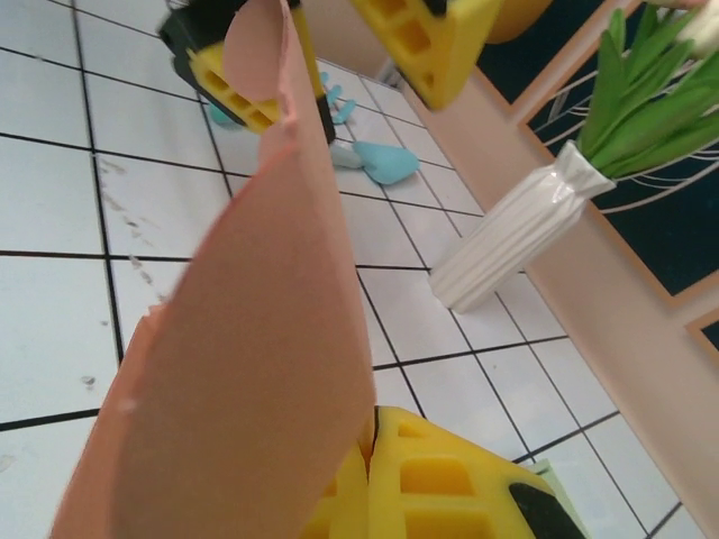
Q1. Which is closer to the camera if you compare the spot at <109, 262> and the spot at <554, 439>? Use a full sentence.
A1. Of the spot at <109, 262> and the spot at <554, 439>, the lower depth value goes to the spot at <109, 262>.

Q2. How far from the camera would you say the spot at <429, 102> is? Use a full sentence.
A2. From the lens, the spot at <429, 102> is about 14.2 cm away.

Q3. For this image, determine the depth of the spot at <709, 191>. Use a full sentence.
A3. The camera is separated from the spot at <709, 191> by 48.0 cm.

